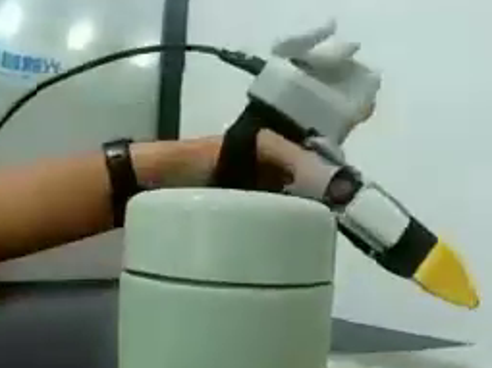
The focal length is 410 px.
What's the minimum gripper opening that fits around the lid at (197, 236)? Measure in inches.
Approximately 0.8 inches.
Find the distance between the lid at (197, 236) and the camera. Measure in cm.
8.7 centimetres, roughly.
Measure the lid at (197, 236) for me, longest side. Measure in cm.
close to 5.2 centimetres
